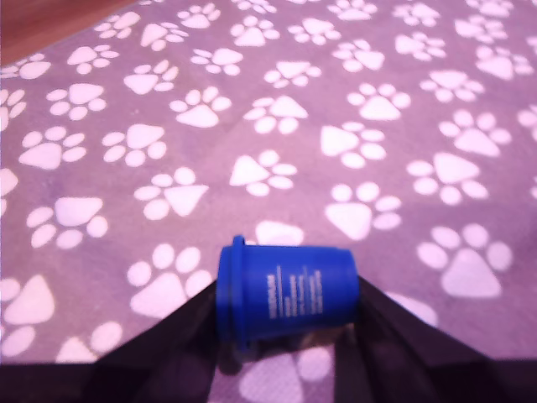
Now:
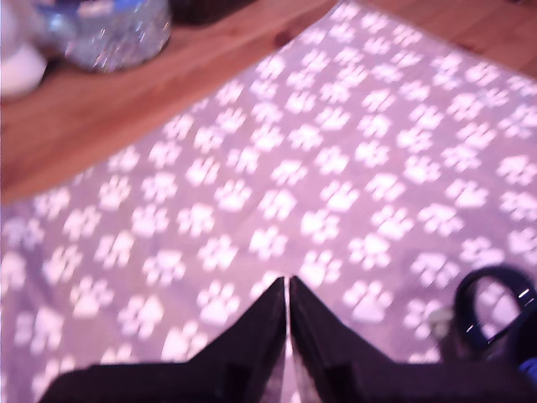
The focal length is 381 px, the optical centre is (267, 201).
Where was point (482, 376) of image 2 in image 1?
on the gripper
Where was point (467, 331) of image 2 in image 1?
out of view
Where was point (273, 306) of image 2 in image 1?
on the gripper
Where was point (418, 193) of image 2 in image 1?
[506, 93]
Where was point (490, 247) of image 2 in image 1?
out of view
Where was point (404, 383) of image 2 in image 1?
on the gripper
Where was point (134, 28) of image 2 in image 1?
out of view
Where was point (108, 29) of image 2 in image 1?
out of view
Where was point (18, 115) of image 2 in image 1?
out of view
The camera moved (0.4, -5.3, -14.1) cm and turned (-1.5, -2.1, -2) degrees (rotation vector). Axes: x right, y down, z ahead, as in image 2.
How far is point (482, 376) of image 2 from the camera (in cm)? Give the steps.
Match in image 1: it moves with the camera, so can't triangulate
Depth by eye ≈ 5.4 cm
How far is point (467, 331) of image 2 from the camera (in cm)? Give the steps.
Match in image 1: out of view, so can't triangulate
Depth by eye ≈ 25.0 cm
